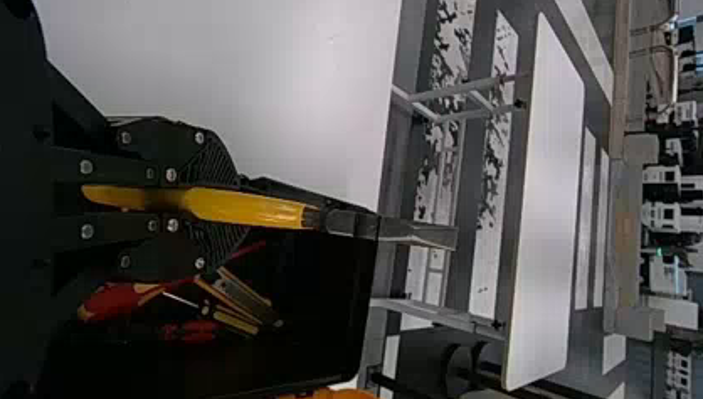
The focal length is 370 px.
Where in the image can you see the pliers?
[249, 207]

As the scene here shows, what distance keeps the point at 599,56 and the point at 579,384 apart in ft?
13.97

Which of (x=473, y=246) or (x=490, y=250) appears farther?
(x=490, y=250)

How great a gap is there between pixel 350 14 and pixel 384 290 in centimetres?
141.9

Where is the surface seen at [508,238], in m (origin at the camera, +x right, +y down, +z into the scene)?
(1.225, 0.302, 2.814)

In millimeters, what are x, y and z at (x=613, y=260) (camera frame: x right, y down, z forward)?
(3949, 916, 5392)

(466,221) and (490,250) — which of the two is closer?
(466,221)

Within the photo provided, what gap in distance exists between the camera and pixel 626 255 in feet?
18.34

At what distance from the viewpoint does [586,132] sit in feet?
14.43

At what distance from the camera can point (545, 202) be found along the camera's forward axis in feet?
4.00

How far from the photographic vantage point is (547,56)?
1.23 meters

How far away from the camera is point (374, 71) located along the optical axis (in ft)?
2.00

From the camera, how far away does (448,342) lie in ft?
7.17

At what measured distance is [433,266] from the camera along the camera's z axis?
1.81 meters

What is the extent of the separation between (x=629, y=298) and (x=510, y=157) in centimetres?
469.2

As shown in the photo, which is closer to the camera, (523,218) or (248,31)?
(248,31)

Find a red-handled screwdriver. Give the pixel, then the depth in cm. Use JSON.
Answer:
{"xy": [123, 302], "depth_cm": 35.1}

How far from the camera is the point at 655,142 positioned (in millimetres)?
5028

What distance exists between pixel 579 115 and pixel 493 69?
4.081 ft
